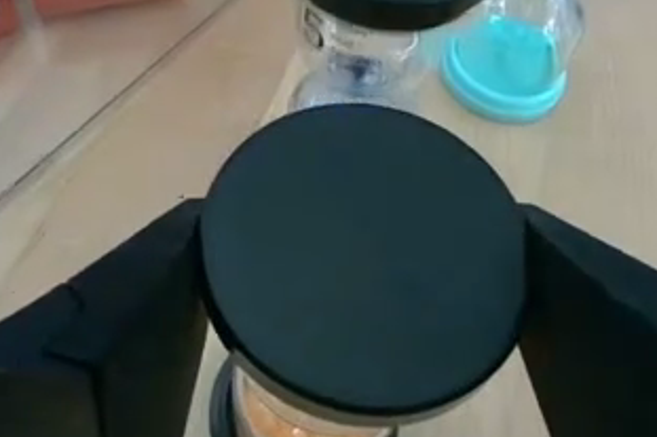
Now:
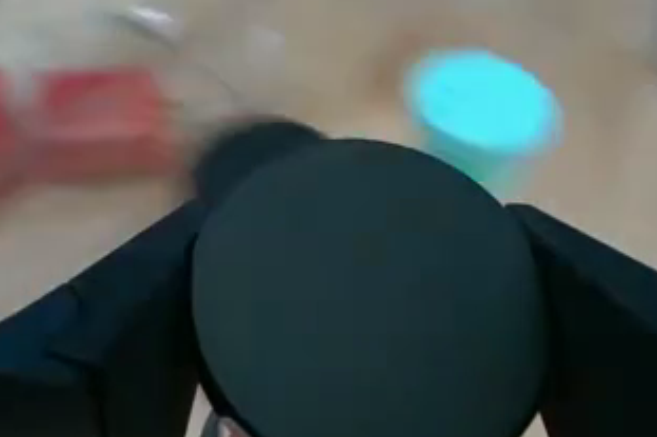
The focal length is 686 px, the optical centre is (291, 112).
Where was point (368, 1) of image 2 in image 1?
out of view
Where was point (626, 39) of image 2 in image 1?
out of view
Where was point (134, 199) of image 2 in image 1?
[153, 28]
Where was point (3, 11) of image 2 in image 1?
out of view
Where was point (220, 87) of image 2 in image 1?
out of view
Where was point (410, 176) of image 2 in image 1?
on the gripper
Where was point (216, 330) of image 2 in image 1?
on the gripper
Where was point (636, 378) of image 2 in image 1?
on the gripper
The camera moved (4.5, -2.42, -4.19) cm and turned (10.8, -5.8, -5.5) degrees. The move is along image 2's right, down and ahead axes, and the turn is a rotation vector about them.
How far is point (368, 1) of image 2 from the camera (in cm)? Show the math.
In image 1: out of view, so can't triangulate
Depth by eye ≈ 43.4 cm
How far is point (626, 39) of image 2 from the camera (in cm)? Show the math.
In image 1: out of view, so can't triangulate
Depth by eye ≈ 41.9 cm
